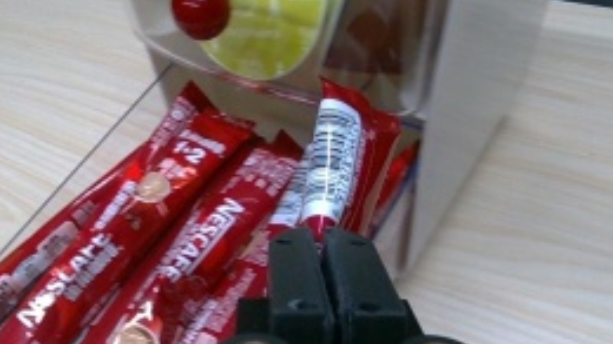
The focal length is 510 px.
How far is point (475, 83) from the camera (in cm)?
18.6
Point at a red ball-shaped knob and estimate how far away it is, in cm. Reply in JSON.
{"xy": [199, 5], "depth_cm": 14.1}
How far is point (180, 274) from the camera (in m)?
0.178
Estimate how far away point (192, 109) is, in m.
0.219
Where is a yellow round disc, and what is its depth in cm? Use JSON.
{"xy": [267, 3], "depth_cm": 15.8}
